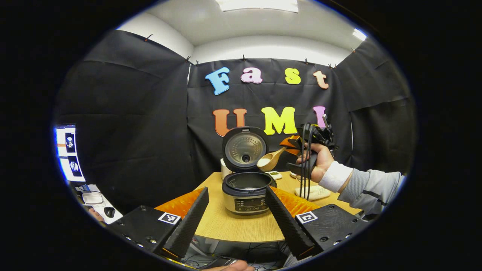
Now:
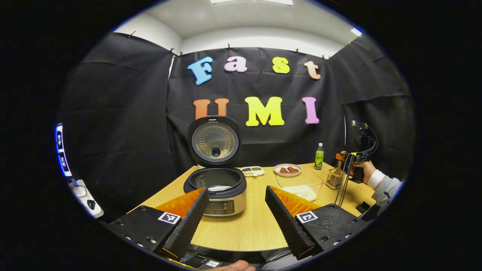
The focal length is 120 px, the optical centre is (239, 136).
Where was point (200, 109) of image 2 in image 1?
[219, 118]
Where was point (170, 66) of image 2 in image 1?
[187, 74]
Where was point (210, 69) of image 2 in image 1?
[227, 80]
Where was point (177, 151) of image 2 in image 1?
[197, 158]
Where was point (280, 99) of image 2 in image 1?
[293, 109]
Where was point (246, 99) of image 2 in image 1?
[262, 109]
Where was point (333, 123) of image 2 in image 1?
[341, 130]
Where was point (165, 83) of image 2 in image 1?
[184, 92]
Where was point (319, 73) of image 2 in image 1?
[327, 82]
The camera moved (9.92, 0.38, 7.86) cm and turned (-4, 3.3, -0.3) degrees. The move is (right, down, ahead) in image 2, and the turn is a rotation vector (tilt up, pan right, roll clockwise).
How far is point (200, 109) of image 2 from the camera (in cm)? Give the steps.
In image 1: (219, 118)
Lens distortion: too large to triangulate
Estimated depth ≈ 96.9 cm
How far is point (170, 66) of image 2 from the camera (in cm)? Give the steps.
In image 1: (187, 74)
Lens distortion: too large to triangulate
Estimated depth ≈ 85.9 cm
